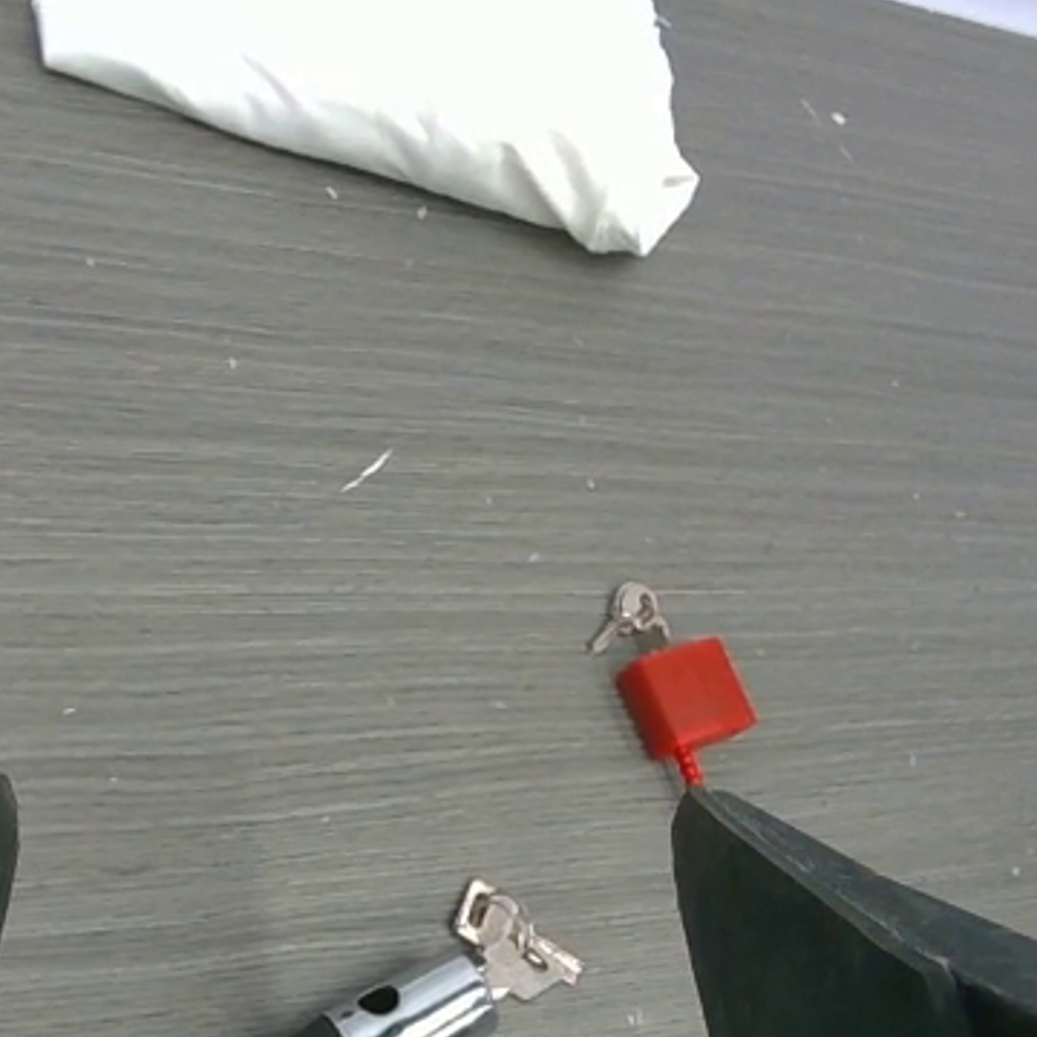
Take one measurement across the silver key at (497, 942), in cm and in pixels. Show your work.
Actual size: about 3.0 cm
Endpoints: (461, 909), (545, 988)
Size in the image = sqrt((545 - 461)^2 + (988 - 909)^2) = 115 px
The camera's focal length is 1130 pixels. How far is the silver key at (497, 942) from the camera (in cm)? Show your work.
Depth = focal length * actual size / size in the image = 1130 * 3.0 / 115 = 29.5 cm
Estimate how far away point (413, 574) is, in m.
0.35
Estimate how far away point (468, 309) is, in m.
0.41
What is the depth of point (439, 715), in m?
0.34
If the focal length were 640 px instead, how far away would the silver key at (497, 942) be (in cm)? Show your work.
Depth = focal length * actual size / size in the image = 640 * 3.0 / 115 = 16.7 cm
